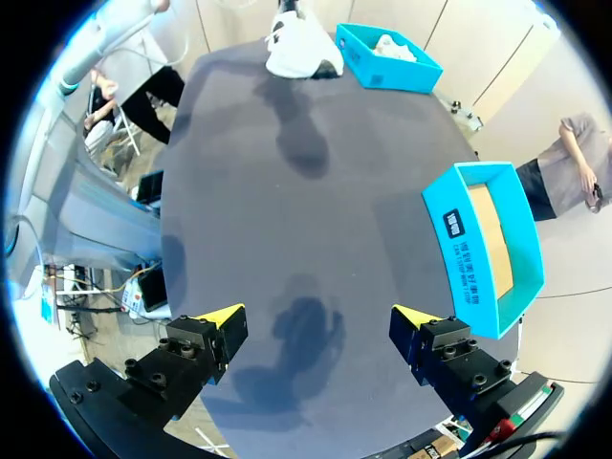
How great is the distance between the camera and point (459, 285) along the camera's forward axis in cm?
36.5

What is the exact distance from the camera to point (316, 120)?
0.476 metres

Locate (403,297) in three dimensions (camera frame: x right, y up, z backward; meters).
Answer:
(0.179, -0.133, -0.388)

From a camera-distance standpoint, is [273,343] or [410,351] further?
[273,343]

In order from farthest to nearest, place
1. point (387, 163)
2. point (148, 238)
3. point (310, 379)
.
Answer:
point (148, 238) > point (387, 163) > point (310, 379)

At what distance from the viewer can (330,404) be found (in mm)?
323

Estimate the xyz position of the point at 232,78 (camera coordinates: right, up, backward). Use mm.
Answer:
(-312, 567, -515)

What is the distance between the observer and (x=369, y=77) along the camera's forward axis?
48.7 centimetres

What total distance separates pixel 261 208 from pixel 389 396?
51.7 cm

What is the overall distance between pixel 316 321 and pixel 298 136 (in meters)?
0.428

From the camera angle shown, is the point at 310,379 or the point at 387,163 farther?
the point at 387,163

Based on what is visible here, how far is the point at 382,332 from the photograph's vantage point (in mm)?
369

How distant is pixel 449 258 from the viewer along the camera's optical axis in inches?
15.36

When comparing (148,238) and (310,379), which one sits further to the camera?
(148,238)

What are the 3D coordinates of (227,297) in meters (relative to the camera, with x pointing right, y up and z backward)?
(-0.185, -0.126, -0.363)

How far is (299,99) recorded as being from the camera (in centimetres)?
49.4

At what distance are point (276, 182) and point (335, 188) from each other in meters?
0.129

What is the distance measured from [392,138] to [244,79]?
0.541 metres

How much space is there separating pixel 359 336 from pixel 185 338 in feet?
1.210

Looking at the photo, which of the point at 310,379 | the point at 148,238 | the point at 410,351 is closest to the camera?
the point at 410,351

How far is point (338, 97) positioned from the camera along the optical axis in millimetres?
507

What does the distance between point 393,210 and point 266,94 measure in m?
0.507

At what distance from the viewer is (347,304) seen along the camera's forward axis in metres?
0.378
